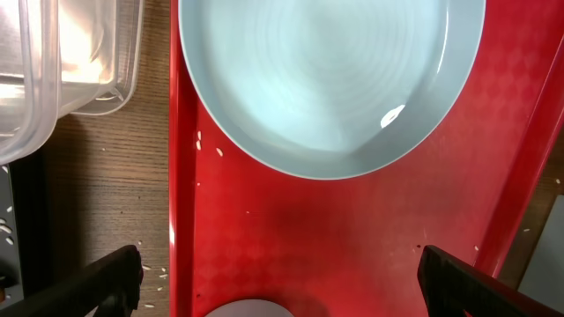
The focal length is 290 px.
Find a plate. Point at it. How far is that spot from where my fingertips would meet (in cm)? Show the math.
Where the fingertips would meet: pixel (279, 260), depth ~ 9.5 cm
Plate: pixel (330, 79), depth ~ 19.3 cm
Forward = object depth - fingertip depth = 19.3 - 9.5 = 9.8 cm
Right of the fingertips ~ 3.4 cm
Down from the fingertips ~ -8.8 cm
Straight-line distance = sqrt(forward**2 + right**2 + down**2) = sqrt(9.8**2 + 3.4**2 + (-8.8)**2) = 13.6 cm
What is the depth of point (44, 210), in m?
0.180
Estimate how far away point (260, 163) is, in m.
0.203
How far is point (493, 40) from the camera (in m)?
0.210
